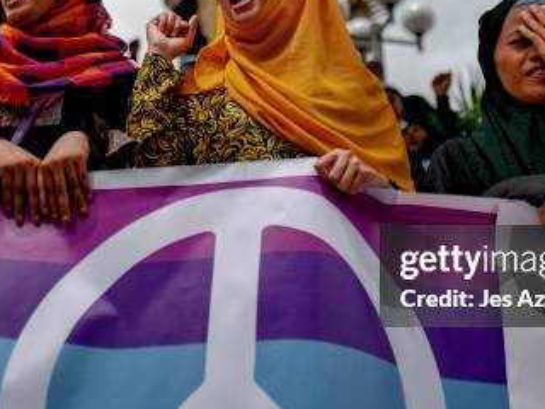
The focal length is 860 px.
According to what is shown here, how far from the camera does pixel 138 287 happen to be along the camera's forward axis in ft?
5.92

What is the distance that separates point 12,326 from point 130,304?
24 cm

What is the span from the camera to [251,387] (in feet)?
5.38

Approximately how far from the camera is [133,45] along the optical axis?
5.68 m

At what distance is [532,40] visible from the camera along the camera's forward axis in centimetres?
215

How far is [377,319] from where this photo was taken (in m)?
1.74

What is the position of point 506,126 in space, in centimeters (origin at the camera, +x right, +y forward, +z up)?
(60, 218, 20)

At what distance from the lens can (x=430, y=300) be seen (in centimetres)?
180

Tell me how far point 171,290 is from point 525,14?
117 cm

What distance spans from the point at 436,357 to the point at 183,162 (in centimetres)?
79

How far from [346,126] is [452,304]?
54cm

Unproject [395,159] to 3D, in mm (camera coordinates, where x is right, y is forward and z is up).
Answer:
(312, 2156, 114)

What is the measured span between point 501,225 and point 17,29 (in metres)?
1.30

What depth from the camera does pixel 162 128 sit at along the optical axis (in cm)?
207

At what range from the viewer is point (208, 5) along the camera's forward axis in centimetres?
4393

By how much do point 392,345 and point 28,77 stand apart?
1.09m

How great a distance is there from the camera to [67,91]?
2.10 meters

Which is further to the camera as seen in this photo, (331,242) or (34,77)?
(34,77)

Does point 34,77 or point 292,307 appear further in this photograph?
point 34,77

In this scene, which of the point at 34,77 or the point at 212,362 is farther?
the point at 34,77

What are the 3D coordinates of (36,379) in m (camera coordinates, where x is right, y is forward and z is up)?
(-0.47, 1.72, -0.34)
